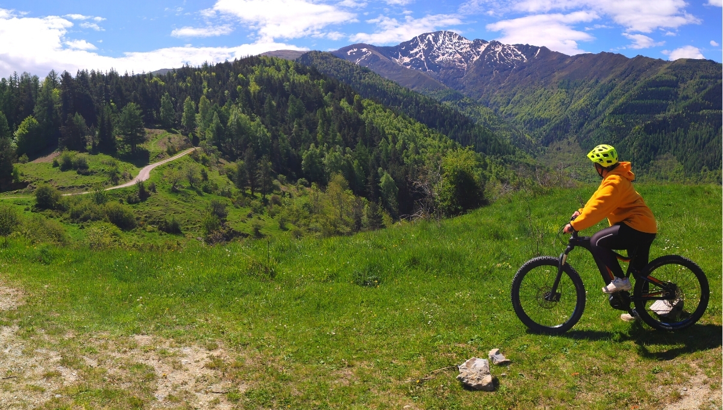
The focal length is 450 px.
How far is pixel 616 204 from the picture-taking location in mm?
6395

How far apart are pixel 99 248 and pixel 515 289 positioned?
40.2 feet

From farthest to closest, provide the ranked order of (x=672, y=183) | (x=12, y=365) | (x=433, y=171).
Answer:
(x=433, y=171) → (x=672, y=183) → (x=12, y=365)

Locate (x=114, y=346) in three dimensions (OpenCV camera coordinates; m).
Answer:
(-3.86, 2.22, 7.02)

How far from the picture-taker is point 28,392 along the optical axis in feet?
18.2

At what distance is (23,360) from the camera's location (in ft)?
21.0

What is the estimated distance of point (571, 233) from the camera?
681 cm

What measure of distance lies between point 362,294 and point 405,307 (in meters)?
1.08

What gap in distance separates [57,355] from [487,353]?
20.8ft

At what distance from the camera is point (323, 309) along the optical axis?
8.71 metres

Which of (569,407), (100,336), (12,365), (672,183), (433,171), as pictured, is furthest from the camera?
(433,171)

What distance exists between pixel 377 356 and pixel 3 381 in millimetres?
4942

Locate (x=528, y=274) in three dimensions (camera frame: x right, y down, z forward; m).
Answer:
(2.74, 1.14, 7.39)

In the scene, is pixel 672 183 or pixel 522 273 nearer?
pixel 522 273

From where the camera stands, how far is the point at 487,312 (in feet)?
26.7

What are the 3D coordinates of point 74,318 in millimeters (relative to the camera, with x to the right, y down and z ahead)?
(-5200, 2057, 8141)

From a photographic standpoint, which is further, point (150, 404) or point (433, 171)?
point (433, 171)

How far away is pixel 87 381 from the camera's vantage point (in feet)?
19.3

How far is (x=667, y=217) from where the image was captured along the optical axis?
46.4 ft

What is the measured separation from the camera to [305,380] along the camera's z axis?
6.18 m

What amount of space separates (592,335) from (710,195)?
13356 mm

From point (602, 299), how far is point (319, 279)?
5.80 metres
